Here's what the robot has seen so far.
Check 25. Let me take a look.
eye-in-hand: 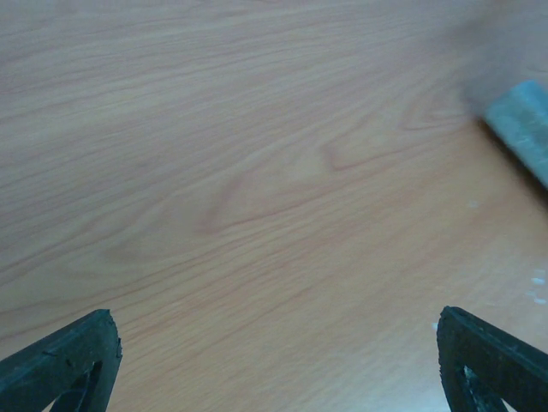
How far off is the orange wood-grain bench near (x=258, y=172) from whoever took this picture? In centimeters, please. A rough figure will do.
roughly 23 centimetres
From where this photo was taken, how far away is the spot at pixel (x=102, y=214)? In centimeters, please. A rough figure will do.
roughly 19 centimetres
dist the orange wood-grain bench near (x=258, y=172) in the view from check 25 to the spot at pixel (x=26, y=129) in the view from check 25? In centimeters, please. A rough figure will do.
roughly 14 centimetres
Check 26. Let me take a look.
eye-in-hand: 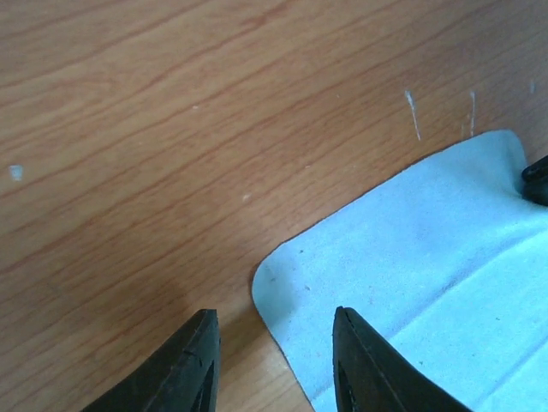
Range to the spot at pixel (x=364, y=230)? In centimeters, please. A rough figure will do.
roughly 12 centimetres
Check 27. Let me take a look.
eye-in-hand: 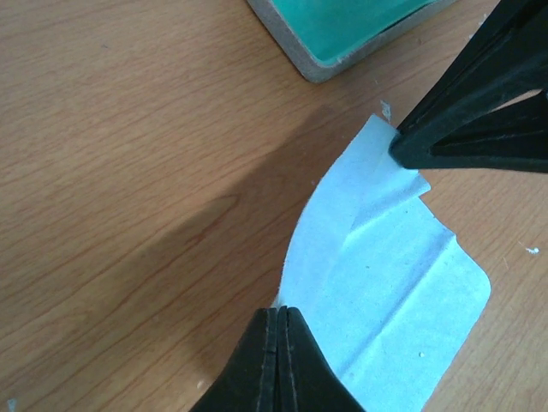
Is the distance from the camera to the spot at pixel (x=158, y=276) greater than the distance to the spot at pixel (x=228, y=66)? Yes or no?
no
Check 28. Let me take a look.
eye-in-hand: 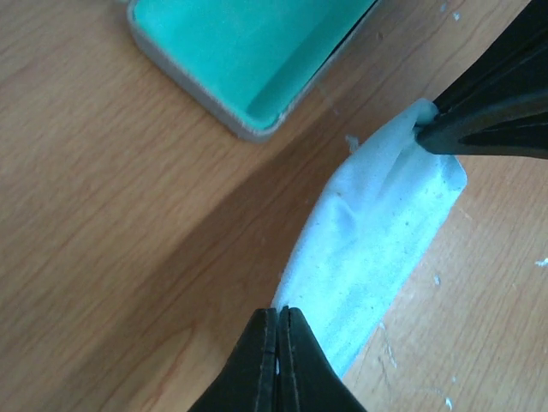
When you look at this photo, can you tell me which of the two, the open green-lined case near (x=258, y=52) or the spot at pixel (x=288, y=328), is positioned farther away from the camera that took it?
the open green-lined case near (x=258, y=52)
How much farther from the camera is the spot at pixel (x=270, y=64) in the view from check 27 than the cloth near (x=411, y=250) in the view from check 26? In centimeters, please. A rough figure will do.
4 centimetres
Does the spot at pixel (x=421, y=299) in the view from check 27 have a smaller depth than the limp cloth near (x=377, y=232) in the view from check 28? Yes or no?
no
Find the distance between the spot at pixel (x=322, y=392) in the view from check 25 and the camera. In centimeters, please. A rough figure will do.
roughly 19 centimetres
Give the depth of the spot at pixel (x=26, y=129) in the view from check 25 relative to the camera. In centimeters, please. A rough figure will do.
roughly 20 centimetres
